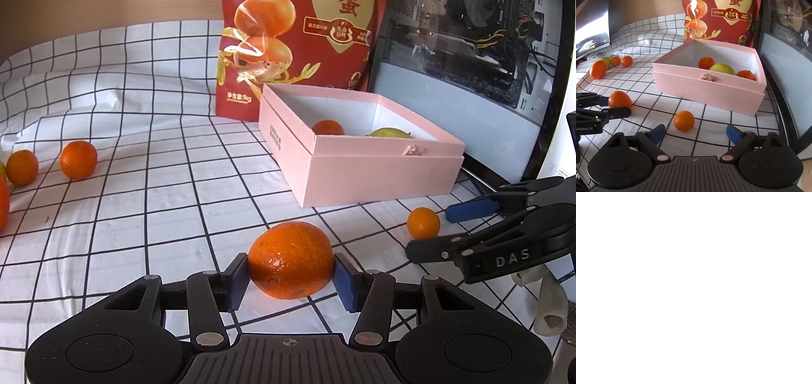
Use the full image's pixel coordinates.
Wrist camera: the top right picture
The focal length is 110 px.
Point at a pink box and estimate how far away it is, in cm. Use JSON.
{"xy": [708, 90], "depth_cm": 17.5}
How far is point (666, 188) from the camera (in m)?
0.035
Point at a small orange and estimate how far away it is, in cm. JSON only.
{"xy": [684, 120], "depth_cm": 14.6}
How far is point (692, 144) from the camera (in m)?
0.145
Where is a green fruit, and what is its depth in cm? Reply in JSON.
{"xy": [606, 62], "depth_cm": 33.3}
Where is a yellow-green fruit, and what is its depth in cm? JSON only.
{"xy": [722, 69], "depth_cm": 18.2}
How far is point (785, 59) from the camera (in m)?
0.146
